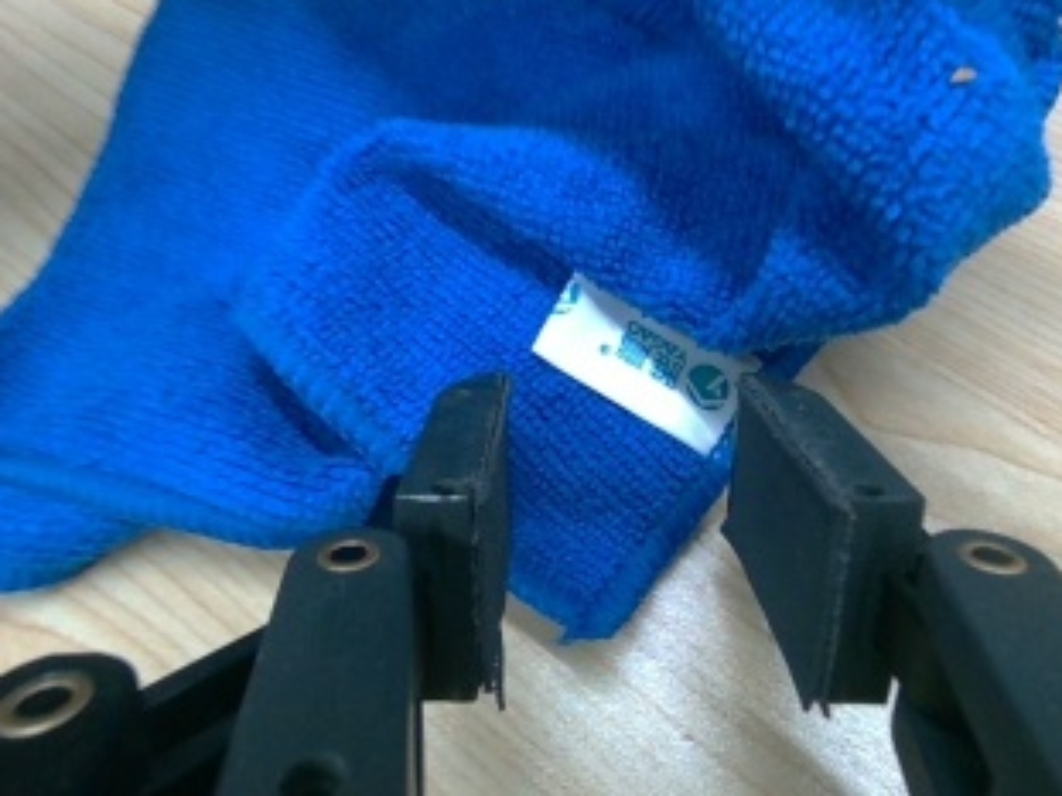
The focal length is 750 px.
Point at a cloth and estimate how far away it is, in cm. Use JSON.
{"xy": [408, 145], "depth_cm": 13.1}
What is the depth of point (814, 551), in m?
0.072
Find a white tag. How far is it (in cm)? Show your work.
Pixel: (626, 357)
Opposite edges: (621, 404), (661, 325)
Span in pixels = √((661 − 621)² + (404 − 325)²) = 89 px
Physical span ≈ 1.4 cm
Depth = focal length × physical span / span in pixels = 750 × 1.4 / 89 = 11.8 cm
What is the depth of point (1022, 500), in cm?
11.9
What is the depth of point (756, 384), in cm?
9.1
